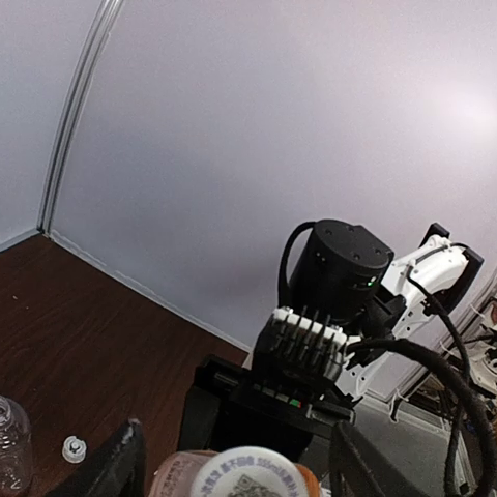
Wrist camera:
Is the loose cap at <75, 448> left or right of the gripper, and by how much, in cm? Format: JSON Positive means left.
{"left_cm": 21.7}
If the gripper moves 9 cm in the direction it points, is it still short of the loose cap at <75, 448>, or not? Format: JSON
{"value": true}
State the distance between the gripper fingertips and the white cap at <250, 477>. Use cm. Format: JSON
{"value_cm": 2.5}
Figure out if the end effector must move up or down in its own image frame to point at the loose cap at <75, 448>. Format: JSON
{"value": "down"}
